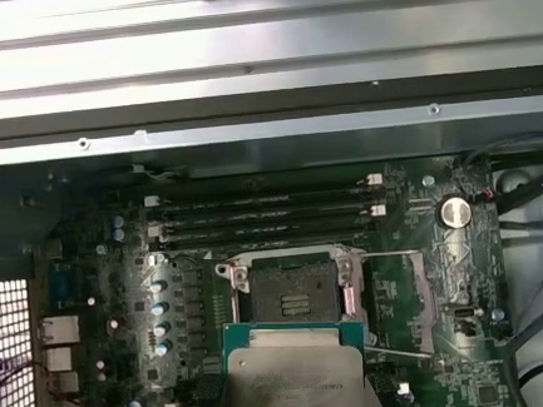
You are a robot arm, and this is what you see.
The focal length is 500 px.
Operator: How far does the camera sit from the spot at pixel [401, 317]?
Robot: 0.334 m
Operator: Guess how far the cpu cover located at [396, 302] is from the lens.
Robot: 0.335 m
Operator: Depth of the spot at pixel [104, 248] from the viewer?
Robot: 0.336 m
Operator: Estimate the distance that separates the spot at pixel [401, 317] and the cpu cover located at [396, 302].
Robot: 0.011 m
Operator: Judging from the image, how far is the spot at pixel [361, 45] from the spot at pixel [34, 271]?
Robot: 0.276 m
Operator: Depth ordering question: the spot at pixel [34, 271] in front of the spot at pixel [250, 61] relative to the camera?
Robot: yes
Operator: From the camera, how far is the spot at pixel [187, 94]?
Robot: 0.370 m
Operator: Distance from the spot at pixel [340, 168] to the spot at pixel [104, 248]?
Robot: 0.169 m
